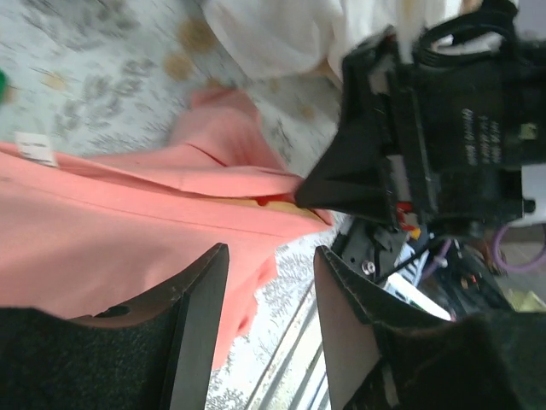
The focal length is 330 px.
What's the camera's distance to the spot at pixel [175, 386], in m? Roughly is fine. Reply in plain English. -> The depth of the spot at pixel [175, 386] is 0.07 meters.
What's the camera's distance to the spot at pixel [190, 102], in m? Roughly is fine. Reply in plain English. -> The depth of the spot at pixel [190, 102] is 0.32 meters.
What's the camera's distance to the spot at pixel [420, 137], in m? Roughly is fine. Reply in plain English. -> The depth of the spot at pixel [420, 137] is 0.15 meters.
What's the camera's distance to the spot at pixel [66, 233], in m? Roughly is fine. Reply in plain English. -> The depth of the spot at pixel [66, 233] is 0.21 meters.
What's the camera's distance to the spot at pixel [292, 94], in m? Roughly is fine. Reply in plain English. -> The depth of the spot at pixel [292, 94] is 0.37 meters.
